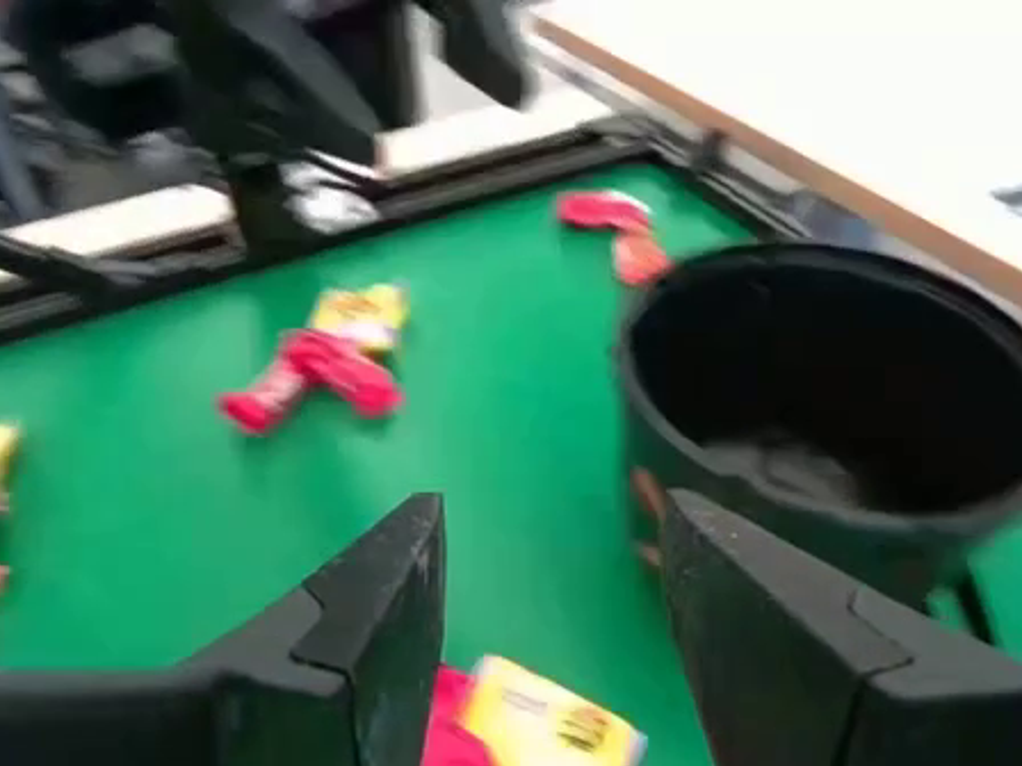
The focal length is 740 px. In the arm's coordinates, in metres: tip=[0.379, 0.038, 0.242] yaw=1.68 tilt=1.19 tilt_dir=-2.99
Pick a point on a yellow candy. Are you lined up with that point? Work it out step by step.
Yellow candy: at (359, 315)
Where the gripper would land if lowered straight down: below the picture
Gap right in the picture ≈ -0.119 m
Gap up in the picture ≈ 0.365 m
Picture right, in the arm's axes = (cos(yaw), sin(yaw)) = (cos(1.68), sin(1.68)) = (-0.109, 0.994)
Picture up, in the arm's axes = (-sin(yaw), cos(yaw)) = (-0.994, -0.109)
Move = gap right · picture right + gap up · picture up = -0.119 · (-0.109, 0.994) + 0.365 · (-0.994, -0.109) = (-0.350, -0.158) m
New position = tip + move = (0.379, 0.038) + (-0.350, -0.158) = (0.029, -0.120) m
Length of the move = √((-0.350)² + (-0.158)²) = 0.384 m
Lined up (within 0.02 m)? 0.384 ≥ 0.02, so no
